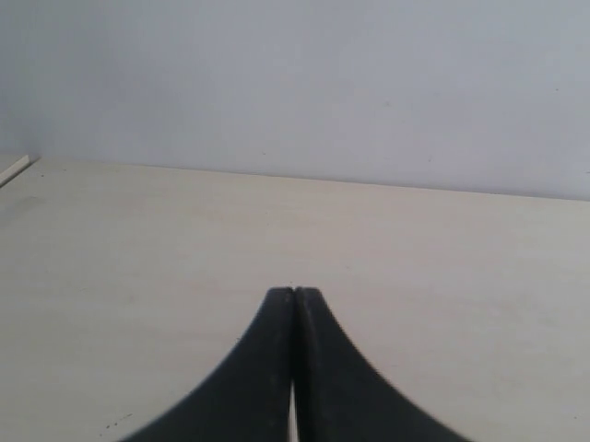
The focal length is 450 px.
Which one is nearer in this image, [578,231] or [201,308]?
[201,308]

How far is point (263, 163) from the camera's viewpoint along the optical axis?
703 millimetres

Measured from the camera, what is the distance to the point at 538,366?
396 millimetres

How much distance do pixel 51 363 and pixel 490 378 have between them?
355 millimetres

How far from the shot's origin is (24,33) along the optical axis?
60.8cm

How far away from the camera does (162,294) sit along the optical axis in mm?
441

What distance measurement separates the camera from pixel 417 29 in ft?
1.953

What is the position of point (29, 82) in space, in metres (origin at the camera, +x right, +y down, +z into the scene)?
(-0.369, -0.166, 0.643)

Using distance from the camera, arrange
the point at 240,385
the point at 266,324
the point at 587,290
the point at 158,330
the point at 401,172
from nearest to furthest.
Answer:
the point at 240,385 < the point at 266,324 < the point at 158,330 < the point at 587,290 < the point at 401,172

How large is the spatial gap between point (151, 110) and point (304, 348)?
630 millimetres

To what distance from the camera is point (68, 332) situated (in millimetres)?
389

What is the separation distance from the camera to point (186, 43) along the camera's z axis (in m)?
0.610

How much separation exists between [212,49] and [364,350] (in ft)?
1.422

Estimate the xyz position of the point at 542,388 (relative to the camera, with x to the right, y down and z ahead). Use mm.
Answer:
(204, 154, 375)

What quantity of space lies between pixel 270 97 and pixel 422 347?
1.301ft

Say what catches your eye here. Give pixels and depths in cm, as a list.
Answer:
- thin pale strip (17, 169): 66.7 cm

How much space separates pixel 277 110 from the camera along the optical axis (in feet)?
2.158

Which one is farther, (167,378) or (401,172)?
(401,172)
